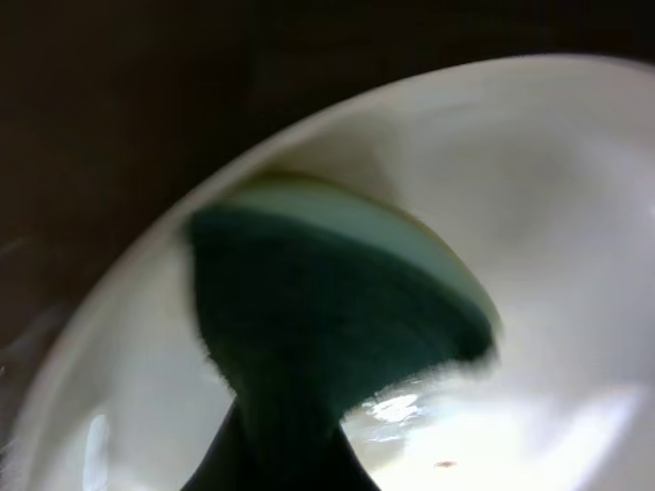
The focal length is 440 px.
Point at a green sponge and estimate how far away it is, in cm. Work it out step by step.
Location: (291, 239)
Endpoints: (222, 374), (418, 223)
Size in the image = √((418 - 222)² + (374 - 223)²) = 247 px
True size ≈ 5.4 cm
Depth = focal length × true size / size in the image = 440 × 5.4 / 247 = 9.6 cm
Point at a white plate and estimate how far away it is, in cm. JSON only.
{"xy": [546, 154], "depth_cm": 10.0}
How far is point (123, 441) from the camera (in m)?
0.101
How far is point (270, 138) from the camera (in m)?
0.085
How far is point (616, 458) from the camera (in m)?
0.141
